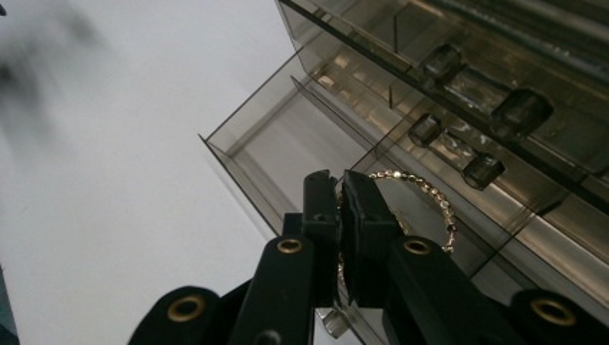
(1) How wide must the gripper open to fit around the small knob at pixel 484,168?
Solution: 12 millimeters
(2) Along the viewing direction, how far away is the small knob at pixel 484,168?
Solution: 106 millimeters
